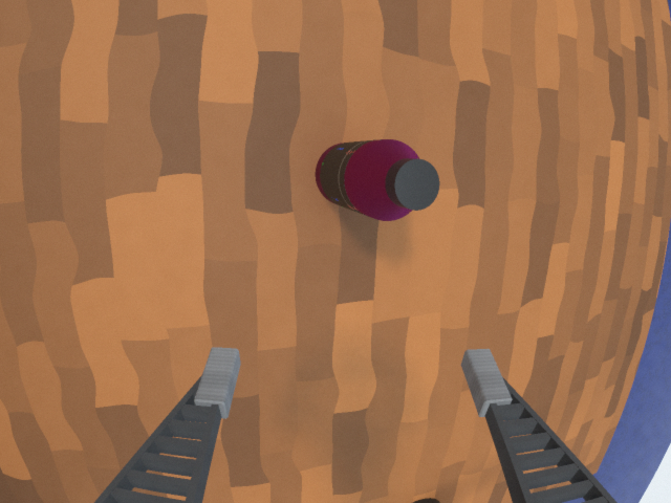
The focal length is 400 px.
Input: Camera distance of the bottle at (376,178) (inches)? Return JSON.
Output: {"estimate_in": 9.4}
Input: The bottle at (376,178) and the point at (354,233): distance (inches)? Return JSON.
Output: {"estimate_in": 4.8}
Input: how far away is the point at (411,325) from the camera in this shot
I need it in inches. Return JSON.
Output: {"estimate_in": 15.7}
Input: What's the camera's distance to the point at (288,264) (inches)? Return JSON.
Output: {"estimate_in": 13.5}
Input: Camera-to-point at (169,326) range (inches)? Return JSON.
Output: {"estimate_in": 12.7}
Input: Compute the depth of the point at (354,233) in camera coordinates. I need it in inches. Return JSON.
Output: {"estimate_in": 14.0}
